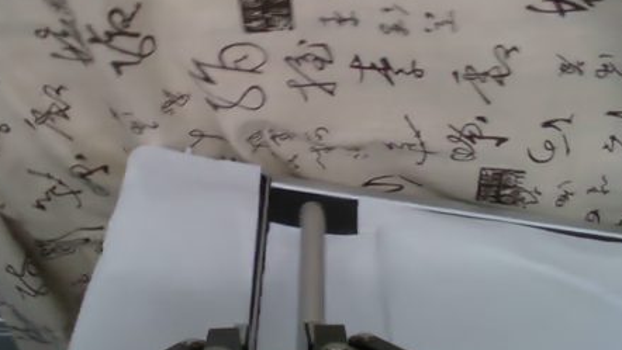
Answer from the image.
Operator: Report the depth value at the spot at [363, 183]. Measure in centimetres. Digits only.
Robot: 44.3
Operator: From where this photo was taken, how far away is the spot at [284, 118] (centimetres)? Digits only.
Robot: 40.1
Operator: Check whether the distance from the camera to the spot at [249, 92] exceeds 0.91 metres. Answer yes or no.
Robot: No.
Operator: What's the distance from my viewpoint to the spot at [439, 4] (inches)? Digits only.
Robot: 14.0
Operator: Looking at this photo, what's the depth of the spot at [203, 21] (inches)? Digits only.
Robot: 14.2
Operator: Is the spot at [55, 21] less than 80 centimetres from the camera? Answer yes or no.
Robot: Yes.
